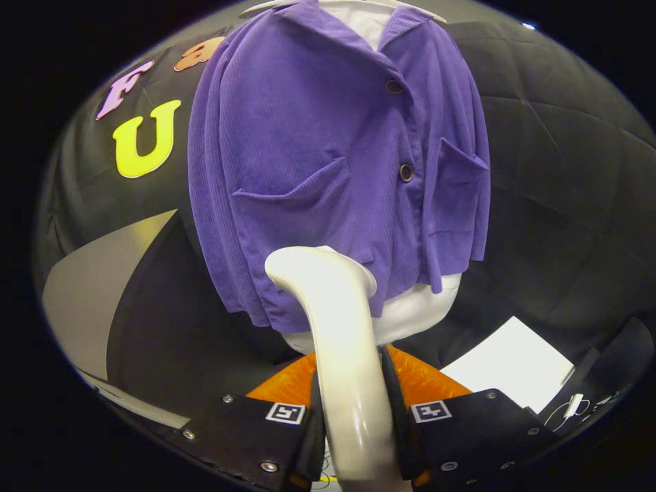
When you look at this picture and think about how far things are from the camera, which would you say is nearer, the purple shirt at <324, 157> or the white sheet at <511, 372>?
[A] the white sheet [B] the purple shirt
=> B
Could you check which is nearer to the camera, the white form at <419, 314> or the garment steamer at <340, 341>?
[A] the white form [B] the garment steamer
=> B
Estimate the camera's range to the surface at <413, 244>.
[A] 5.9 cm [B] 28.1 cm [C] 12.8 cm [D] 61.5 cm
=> B
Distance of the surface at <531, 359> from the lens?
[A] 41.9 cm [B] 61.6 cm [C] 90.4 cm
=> A
